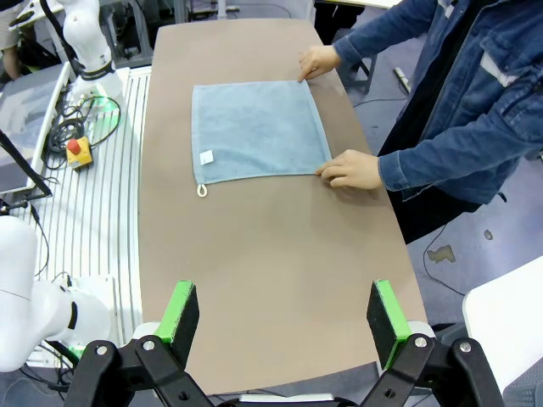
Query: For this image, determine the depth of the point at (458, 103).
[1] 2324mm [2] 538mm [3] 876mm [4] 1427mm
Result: 2
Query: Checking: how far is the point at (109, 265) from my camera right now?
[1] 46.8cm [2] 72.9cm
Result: 2
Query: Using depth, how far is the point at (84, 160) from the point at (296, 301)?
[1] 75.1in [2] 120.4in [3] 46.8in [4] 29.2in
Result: 4
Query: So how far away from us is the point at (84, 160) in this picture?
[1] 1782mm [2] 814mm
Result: 2
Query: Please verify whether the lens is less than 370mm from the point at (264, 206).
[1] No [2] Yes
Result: 1
